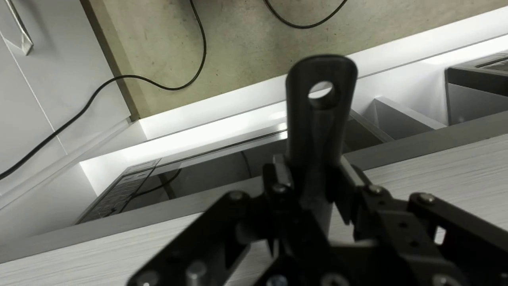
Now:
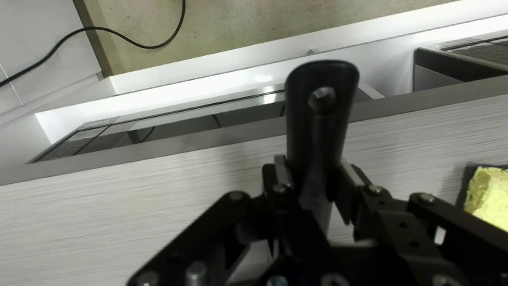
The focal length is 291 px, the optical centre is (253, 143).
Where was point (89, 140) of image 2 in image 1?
[139, 184]
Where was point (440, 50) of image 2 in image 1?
[474, 67]
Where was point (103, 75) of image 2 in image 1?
[131, 120]
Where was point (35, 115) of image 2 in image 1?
[80, 164]
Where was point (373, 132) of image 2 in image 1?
[461, 158]
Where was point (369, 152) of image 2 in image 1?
[457, 178]
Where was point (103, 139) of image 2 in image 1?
[153, 182]
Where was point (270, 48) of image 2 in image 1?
hidden
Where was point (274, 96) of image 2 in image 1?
hidden
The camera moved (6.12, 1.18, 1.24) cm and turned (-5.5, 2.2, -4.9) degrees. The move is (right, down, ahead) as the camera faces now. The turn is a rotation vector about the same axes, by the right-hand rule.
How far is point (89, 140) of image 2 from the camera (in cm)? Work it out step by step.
Same point in image 1: (139, 184)
Lens distortion: small
Without the rotation = (139, 184) rotated by (5.5, -2.2, 4.9) degrees = (125, 146)
Shift in x = 125 - 89 = 36 px
Pixels from centre = 125 - 253 = -128 px
Depth = (focal length * move right - pixels from centre * move ahead) / shift = (291 * 6.12 - (-128) * 1.24) / 36 = (1780.92 - (-158.72)) / 36 = 1939.64 / 36 = 53.9 cm
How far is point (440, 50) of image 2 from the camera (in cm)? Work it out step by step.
Same point in image 1: (474, 67)
Lens distortion: small
Without the rotation = (474, 67) rotated by (5.5, -2.2, 4.9) degrees = (469, 58)
Shift in x = 469 - 440 = 29 px
Pixels from centre = 469 - 253 = 216 px
Depth = (focal length * move right - pixels from centre * move ahead) / shift = (291 * 6.12 - 216 * 1.24) / 29 = (1780.92 - 267.84) / 29 = 1513.08 / 29 = 52.2 cm
